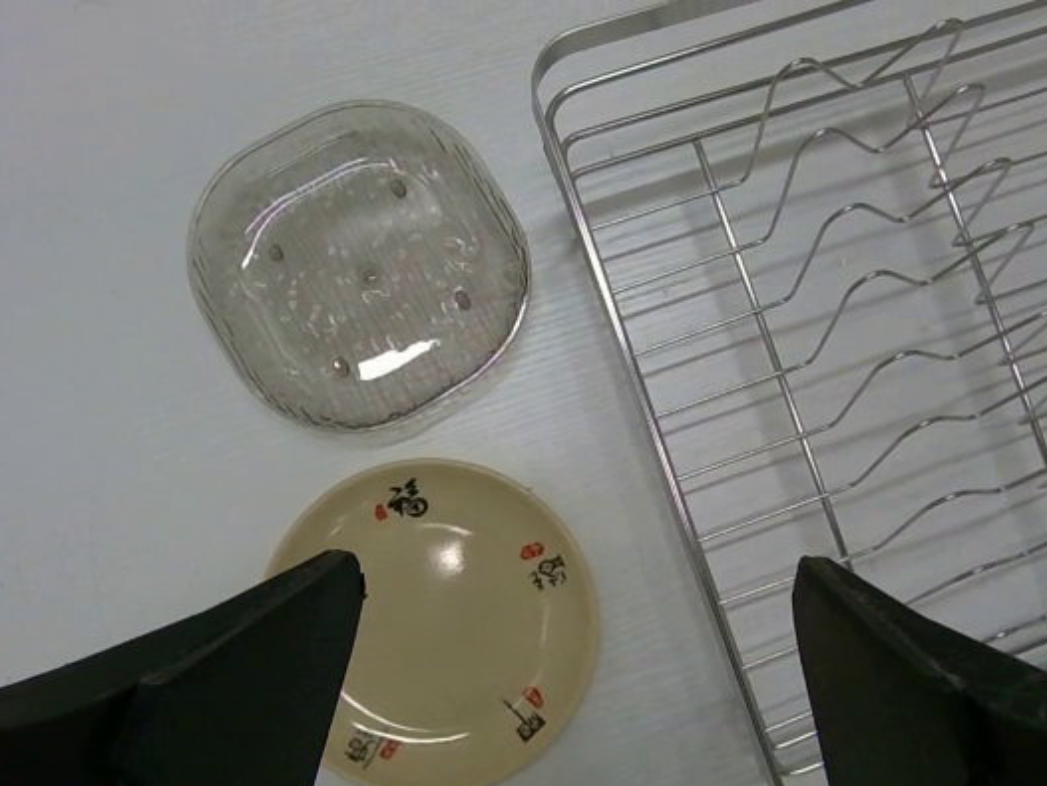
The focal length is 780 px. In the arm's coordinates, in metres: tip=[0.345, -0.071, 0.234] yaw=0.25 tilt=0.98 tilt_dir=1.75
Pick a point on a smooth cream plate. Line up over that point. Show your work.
Smooth cream plate: pixel (434, 621)
Where the gripper would land: (544, 561)
Error right in the image ≈ -0.050 m
Error up in the image ≈ -0.027 m
Image right, in the arm's axes = (cos(yaw), sin(yaw)) = (cos(0.25), sin(0.25)) = (0.969, 0.247)
Image up, in the arm's axes = (-sin(yaw), cos(yaw)) = (-0.247, 0.969)
Move = error right × image right + error up × image up = -0.050 × (0.969, 0.247) + (-0.027) × (-0.247, 0.969) = (-0.042, -0.039) m
Goal = tip + move = (0.345, -0.071) + (-0.042, -0.039) = (0.303, -0.110) m
Distance to move = √((-0.042)² + (-0.039)²) = 0.057 m
Already lined up (within 0.02 m)? 0.057 ≥ 0.02, so no
